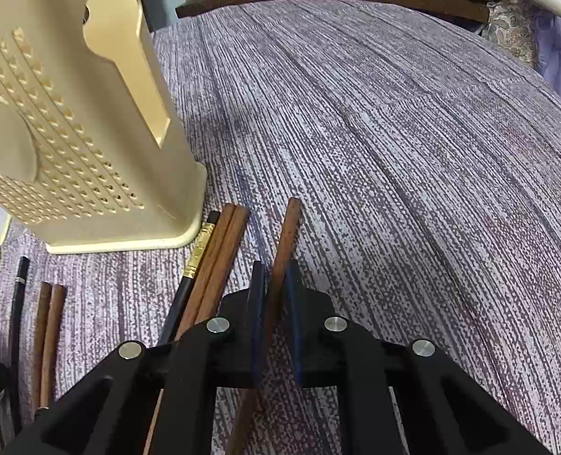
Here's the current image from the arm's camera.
What's the camera's distance to pixel (99, 270) (centimeters)?
=> approximately 14.9 cm
What's the camera's distance to pixel (380, 146) (centimeters)?
=> approximately 17.0 cm
What's the camera's distance to pixel (234, 337) (centimeters)?
=> approximately 7.8 cm
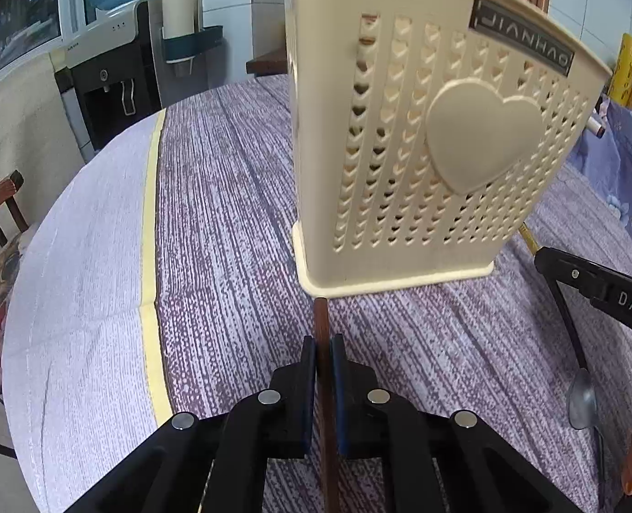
What's the camera's distance to pixel (206, 191) (centimeters)?
=> approximately 20.9 cm
What's the camera's distance to pixel (258, 208) (centimeters)?
=> approximately 19.6 cm
What's the camera's distance to pixel (282, 409) (centimeters)?
=> approximately 7.4 cm
